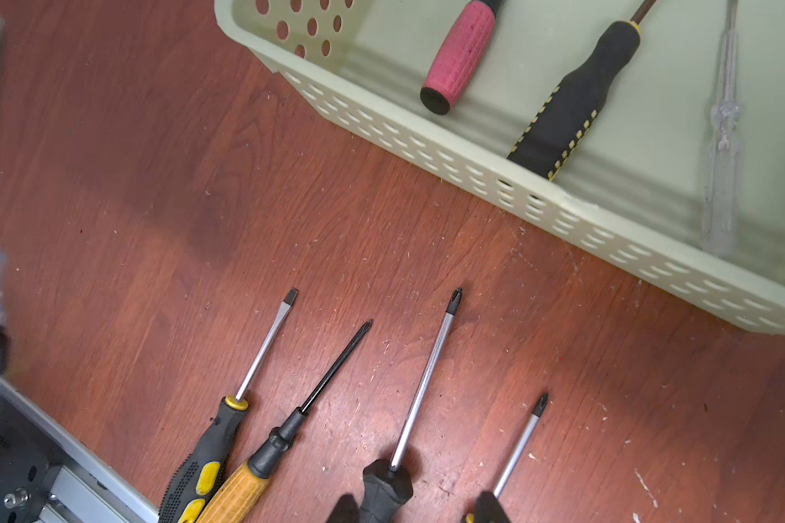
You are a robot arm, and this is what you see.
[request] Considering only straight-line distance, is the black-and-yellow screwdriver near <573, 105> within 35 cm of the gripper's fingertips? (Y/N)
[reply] Y
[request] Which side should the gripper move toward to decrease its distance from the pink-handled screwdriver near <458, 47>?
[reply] right
